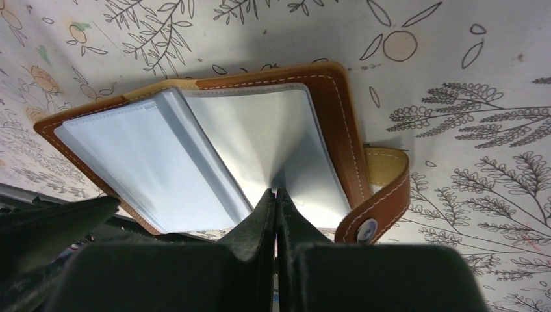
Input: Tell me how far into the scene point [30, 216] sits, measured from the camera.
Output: The depth is 14.1 centimeters.
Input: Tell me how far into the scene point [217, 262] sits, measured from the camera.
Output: The depth is 3.3 centimeters.
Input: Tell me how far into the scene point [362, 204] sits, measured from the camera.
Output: The depth is 9.4 centimeters.
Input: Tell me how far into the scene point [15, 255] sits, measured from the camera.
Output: The depth is 14.4 centimeters.
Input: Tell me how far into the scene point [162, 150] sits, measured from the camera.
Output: The depth is 14.3 centimeters.
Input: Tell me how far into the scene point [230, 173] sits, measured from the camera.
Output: The depth is 15.0 centimeters.
